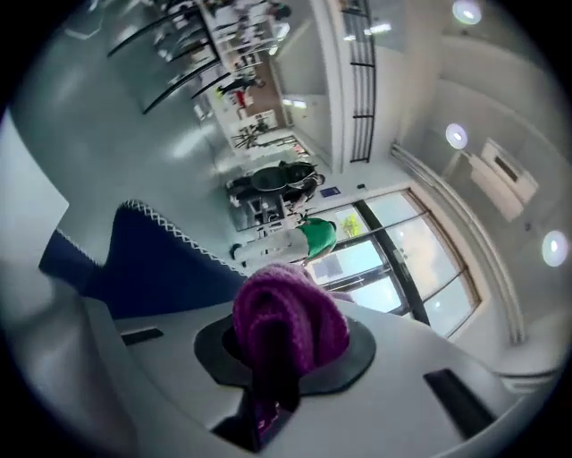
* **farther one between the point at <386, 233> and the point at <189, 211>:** The point at <386, 233>.
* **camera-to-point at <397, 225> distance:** 2.74 m.
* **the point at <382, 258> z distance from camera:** 2.40 m.
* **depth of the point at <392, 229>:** 2.72 m.
